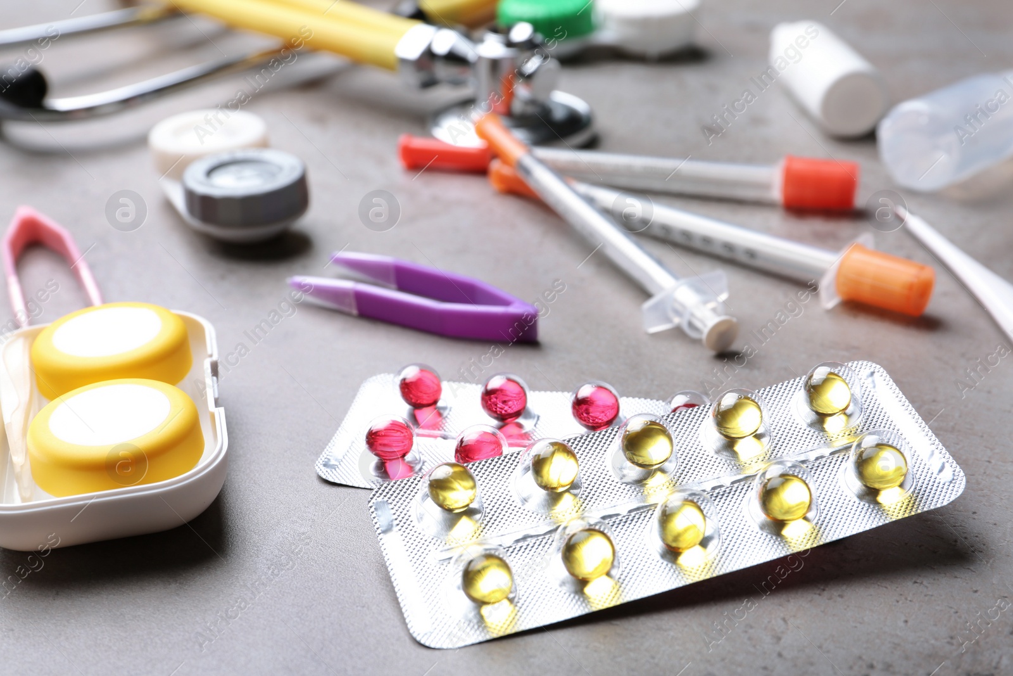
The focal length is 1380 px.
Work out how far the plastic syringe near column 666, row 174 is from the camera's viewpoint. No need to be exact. approximately 33cm
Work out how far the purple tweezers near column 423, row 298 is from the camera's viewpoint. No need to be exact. approximately 29cm
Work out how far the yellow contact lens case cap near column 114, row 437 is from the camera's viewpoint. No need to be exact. approximately 23cm
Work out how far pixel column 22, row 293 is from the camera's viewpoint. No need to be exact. approximately 29cm
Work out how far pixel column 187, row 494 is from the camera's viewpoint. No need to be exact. approximately 23cm
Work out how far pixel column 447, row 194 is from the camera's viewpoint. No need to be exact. approximately 33cm
